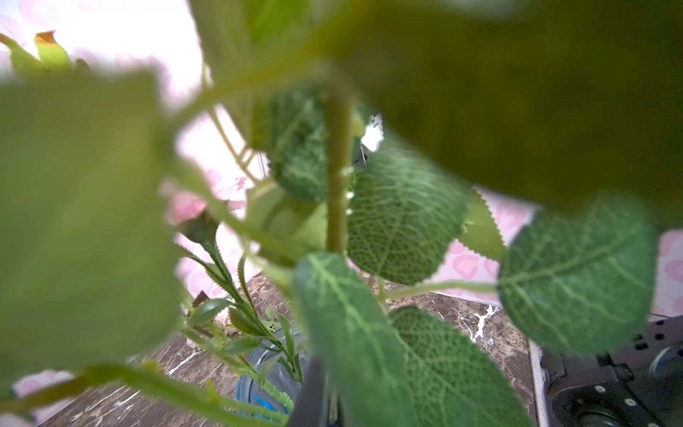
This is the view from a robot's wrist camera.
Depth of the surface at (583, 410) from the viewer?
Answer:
0.209 meters, roughly.
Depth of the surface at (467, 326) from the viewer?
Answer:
0.463 meters, roughly.
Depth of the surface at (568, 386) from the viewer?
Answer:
0.215 meters, roughly.
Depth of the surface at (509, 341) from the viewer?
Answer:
0.423 meters, roughly.
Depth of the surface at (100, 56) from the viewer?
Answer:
0.490 meters, roughly.
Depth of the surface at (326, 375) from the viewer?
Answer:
0.063 meters, roughly.
